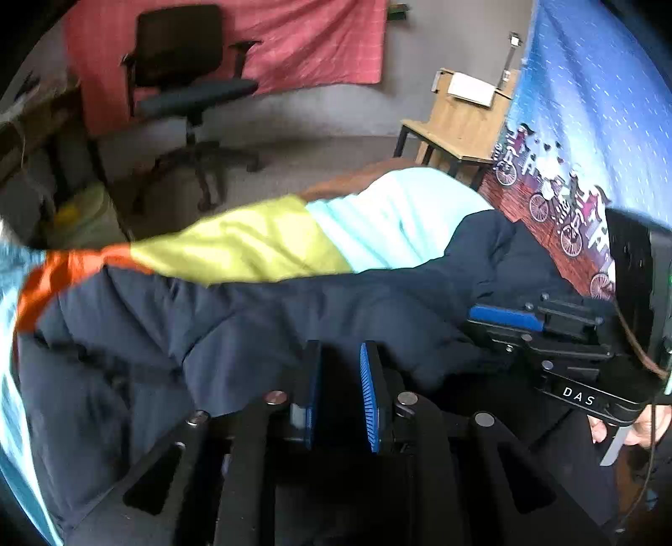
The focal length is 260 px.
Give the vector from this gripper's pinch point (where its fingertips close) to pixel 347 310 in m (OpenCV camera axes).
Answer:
(0.006, -0.021, 0.010)

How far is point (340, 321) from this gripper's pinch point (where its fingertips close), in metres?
0.017

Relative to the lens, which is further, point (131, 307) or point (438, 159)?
point (438, 159)

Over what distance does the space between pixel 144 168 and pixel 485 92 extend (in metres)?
1.818

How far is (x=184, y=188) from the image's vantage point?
1.061 metres

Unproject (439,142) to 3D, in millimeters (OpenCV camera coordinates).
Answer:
(362, -509, 779)

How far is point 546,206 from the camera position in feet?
2.165

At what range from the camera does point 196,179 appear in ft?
3.666

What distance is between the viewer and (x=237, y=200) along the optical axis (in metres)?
1.061

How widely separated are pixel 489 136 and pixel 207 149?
1.294 metres

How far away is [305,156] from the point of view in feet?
4.569

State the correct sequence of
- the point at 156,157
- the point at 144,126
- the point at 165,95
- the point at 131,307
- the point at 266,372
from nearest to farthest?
the point at 266,372 < the point at 131,307 < the point at 165,95 < the point at 144,126 < the point at 156,157

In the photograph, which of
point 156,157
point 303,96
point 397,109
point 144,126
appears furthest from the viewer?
point 397,109

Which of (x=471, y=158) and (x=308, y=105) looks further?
(x=308, y=105)

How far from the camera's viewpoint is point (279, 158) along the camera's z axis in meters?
1.348

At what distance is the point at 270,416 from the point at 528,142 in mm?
1047

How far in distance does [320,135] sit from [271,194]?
816 mm

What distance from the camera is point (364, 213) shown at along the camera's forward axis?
0.985 ft

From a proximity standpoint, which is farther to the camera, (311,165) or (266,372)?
(311,165)

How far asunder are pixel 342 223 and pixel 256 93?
4.656 feet

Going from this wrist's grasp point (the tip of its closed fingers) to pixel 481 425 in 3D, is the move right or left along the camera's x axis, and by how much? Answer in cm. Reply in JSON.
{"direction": "right", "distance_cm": 4.2}

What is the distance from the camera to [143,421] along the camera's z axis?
0.105m

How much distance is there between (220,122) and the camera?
1.211 m

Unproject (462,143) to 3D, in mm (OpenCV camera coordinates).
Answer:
(498, -566, 841)

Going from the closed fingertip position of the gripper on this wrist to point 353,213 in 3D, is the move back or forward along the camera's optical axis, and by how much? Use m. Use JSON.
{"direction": "forward", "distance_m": 0.170}

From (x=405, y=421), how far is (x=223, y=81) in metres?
1.262

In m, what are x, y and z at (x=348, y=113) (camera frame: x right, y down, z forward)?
(0.078, -1.215, 1.563)
